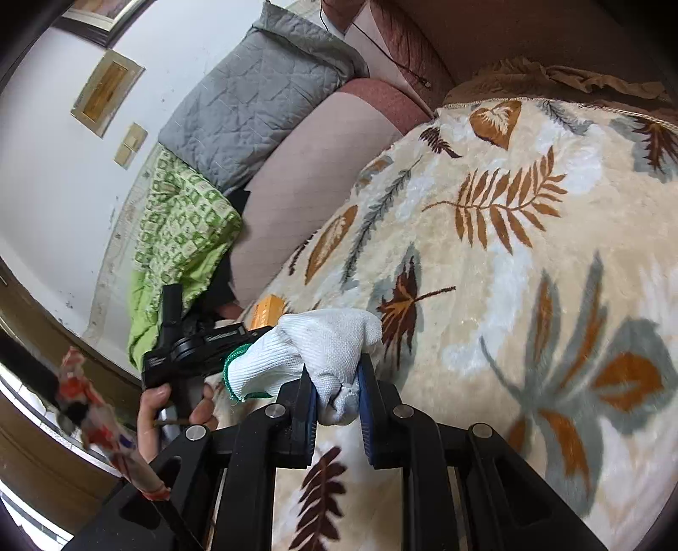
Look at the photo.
closer to camera (the point at [424, 249] vs the point at [453, 365]): The point at [453, 365].
sensor-to-point at [373, 226] distance: 373 mm.
distance camera to the point at [475, 96]: 356 mm.
closer to camera (the point at [200, 155] vs the point at [508, 387]): The point at [508, 387].
the point at [115, 237] observed depth: 790 mm.
range the point at [115, 237] to the point at [475, 96]: 1295 mm.
